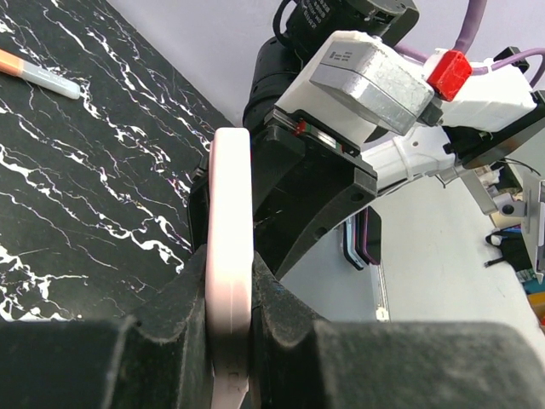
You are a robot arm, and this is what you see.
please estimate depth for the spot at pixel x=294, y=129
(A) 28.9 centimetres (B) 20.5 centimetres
(B) 20.5 centimetres
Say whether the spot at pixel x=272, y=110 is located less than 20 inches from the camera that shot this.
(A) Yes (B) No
(A) Yes
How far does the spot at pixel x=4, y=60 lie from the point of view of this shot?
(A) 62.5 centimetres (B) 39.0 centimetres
(B) 39.0 centimetres
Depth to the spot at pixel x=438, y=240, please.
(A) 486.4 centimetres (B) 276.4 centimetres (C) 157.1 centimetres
(B) 276.4 centimetres
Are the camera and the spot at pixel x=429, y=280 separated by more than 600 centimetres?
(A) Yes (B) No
(B) No
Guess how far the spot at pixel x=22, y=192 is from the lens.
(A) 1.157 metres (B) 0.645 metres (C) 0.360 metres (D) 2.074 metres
(C) 0.360 metres
